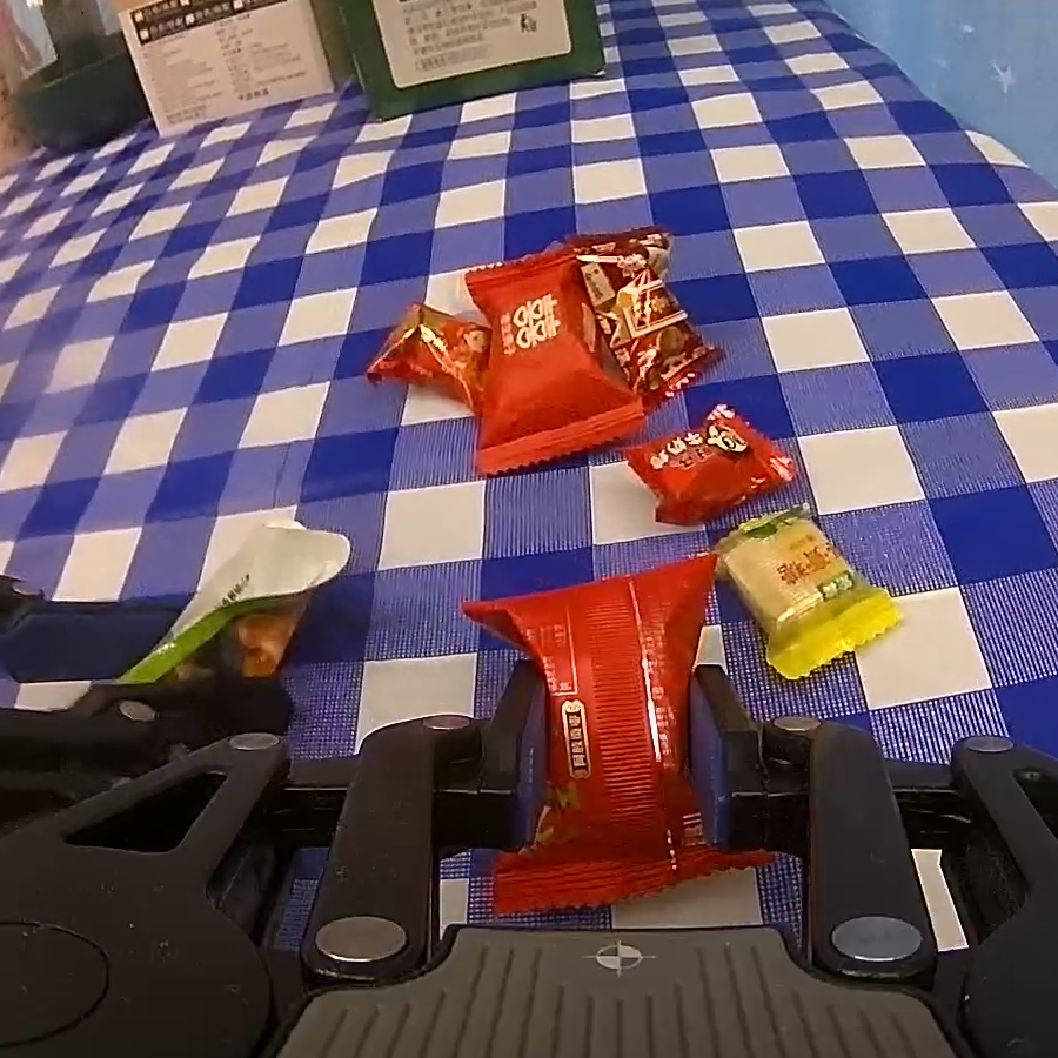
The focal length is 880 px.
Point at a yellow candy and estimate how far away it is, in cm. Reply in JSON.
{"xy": [803, 591], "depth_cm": 18.8}
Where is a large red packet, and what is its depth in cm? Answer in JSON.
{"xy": [544, 368], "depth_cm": 23.6}
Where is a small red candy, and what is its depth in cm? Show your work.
Pixel: (709, 462)
Edges: (693, 428), (734, 509)
Apparent span = √((734 - 693)² + (509 - 428)²) = 91 px
True span ≈ 2.2 cm
Distance = focal length · true span / apparent span = 880 · 2.2 / 91 = 21.3 cm
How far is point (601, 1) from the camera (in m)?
0.549
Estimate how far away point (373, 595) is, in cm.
21.6
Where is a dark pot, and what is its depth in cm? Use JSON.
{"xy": [68, 39], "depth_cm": 49.5}
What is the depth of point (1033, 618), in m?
0.184
